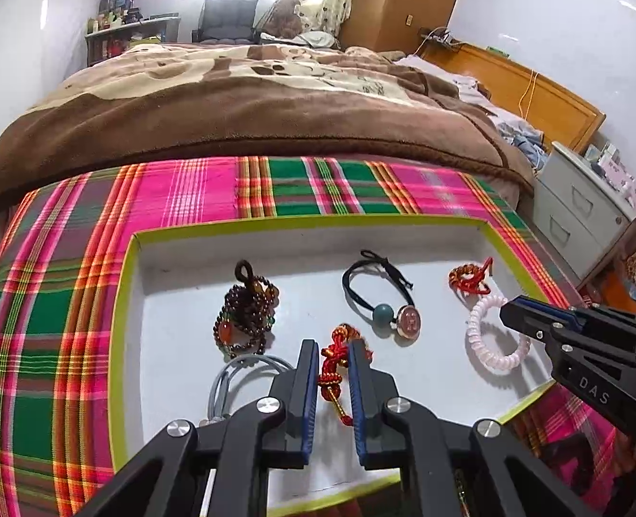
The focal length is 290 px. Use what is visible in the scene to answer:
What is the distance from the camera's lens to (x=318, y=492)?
0.337 feet

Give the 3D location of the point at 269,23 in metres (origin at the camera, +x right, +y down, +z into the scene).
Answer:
(-0.441, -1.995, 1.877)

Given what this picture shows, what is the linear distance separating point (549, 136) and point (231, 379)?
1.58 metres

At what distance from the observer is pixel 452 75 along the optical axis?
1379mm

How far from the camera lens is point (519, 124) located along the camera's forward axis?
99.1 centimetres

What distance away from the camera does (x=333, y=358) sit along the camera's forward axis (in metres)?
0.12

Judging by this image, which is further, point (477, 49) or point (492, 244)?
point (477, 49)

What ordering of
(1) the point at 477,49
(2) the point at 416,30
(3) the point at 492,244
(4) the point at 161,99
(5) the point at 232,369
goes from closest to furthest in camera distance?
(5) the point at 232,369
(3) the point at 492,244
(4) the point at 161,99
(1) the point at 477,49
(2) the point at 416,30

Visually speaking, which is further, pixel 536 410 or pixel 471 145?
pixel 471 145

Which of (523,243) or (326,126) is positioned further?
(326,126)

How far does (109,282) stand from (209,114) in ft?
1.57

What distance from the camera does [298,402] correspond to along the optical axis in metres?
0.07

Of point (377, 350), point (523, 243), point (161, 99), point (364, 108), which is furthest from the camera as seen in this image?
point (364, 108)

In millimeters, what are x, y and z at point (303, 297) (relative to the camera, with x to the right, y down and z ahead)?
(-9, 24, 180)

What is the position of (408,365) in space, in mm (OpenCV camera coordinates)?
(53, 63, 159)

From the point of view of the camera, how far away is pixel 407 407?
71 mm

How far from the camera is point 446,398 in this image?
146mm

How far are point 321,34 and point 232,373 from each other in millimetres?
2766

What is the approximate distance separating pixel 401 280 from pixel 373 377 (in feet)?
0.40

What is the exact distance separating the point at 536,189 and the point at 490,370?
99.7cm

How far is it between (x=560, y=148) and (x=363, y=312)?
1039mm

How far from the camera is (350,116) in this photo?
0.63m

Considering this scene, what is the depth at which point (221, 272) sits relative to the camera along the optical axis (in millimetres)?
182
